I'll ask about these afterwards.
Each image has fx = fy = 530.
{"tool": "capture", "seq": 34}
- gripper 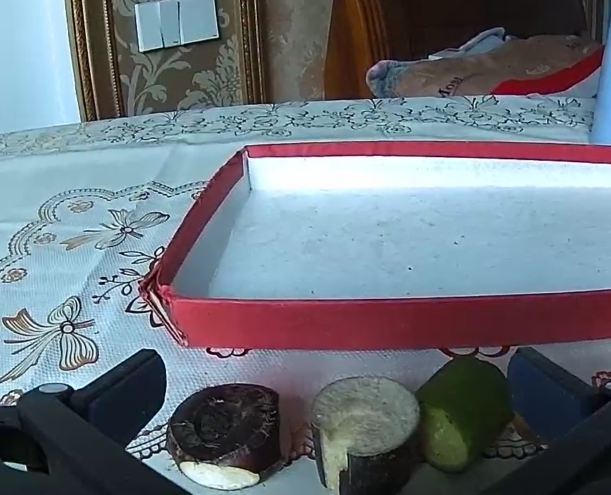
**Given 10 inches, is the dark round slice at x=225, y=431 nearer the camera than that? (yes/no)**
yes

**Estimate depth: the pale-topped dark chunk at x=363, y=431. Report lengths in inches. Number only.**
6.1

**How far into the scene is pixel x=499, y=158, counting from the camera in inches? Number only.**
14.7

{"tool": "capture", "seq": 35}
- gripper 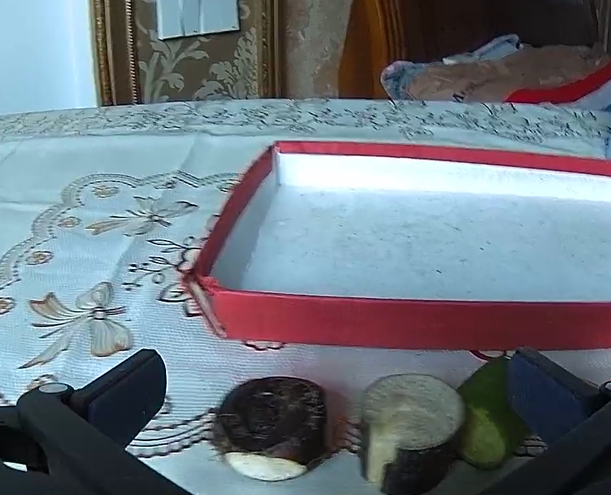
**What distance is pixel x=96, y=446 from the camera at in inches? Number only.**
3.0

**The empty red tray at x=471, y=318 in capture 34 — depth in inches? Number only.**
8.7

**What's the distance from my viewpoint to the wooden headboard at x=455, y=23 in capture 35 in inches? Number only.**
53.6

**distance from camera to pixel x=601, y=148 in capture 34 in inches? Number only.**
14.2

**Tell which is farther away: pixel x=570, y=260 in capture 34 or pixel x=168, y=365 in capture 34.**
pixel x=570, y=260 in capture 34

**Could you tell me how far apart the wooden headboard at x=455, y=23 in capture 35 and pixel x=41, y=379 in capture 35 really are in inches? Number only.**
56.8

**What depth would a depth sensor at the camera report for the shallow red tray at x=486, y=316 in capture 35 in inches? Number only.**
8.8

